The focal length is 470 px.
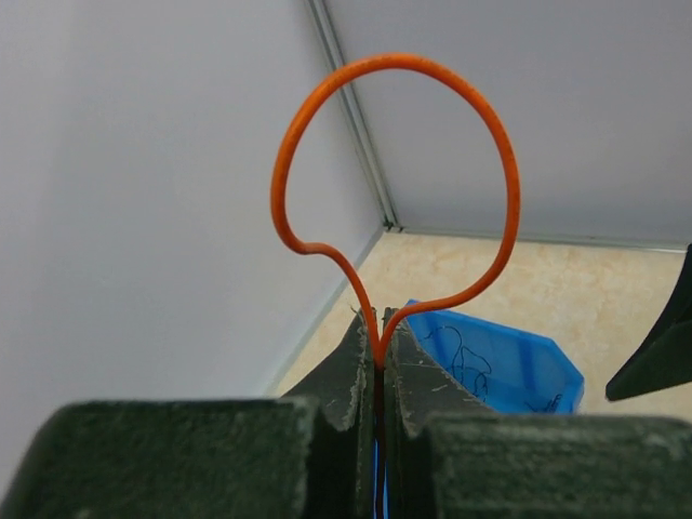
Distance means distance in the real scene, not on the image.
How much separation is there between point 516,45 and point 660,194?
1.101 ft

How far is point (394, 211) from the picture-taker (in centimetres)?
105.4

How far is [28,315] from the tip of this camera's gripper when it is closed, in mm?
500

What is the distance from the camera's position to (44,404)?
1.738 feet

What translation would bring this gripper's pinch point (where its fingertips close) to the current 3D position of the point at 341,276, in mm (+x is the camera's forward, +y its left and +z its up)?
(784, 20, -14)

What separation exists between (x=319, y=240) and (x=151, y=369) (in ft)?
1.225

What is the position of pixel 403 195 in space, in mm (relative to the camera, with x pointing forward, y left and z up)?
(1009, -126, 139)

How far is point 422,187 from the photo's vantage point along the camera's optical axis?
970mm

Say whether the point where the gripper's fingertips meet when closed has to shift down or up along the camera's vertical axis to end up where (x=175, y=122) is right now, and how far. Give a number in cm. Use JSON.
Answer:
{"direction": "up", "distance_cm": 19.8}

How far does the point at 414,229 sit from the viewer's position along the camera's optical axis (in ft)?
3.264

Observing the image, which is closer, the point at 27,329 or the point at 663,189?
the point at 27,329

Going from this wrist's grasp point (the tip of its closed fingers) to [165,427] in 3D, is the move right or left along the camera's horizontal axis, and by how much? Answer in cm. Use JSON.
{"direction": "left", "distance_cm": 2.4}

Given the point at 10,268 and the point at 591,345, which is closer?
the point at 10,268

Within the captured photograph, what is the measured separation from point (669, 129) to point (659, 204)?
138 mm

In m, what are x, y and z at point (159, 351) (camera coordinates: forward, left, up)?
(0.639, 0.247, -0.123)

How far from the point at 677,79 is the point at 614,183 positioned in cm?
18.7

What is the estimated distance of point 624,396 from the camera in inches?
12.25

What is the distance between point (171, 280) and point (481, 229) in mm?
606

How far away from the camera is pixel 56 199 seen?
0.522 meters

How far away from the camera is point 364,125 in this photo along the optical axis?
0.927 metres

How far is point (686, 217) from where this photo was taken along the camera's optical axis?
723mm

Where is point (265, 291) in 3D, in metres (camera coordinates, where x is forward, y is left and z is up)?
(0.787, 0.132, -0.053)

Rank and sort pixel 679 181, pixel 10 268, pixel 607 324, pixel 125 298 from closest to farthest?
pixel 10 268
pixel 125 298
pixel 607 324
pixel 679 181

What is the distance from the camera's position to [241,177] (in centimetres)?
72.3

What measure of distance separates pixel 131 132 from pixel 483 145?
22.39 inches

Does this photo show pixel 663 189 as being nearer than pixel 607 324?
No

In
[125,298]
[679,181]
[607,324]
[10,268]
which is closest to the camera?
[10,268]
